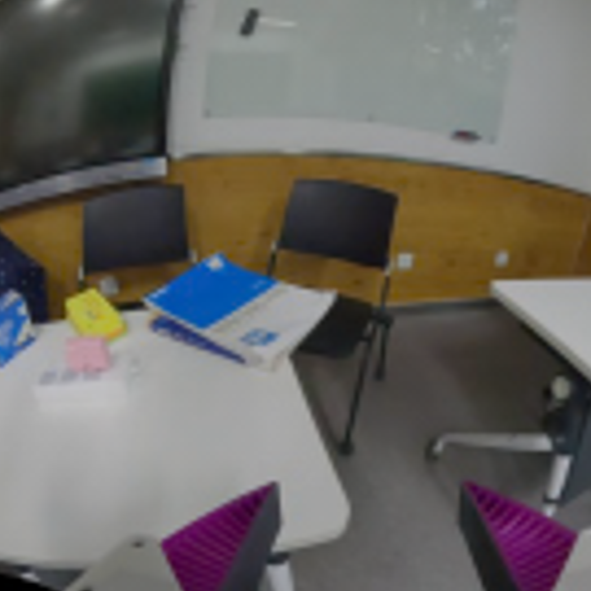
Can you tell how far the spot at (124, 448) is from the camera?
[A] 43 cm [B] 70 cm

[A]

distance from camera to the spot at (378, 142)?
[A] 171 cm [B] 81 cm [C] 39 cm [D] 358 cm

[A]

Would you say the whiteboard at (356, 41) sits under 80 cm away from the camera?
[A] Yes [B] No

[B]

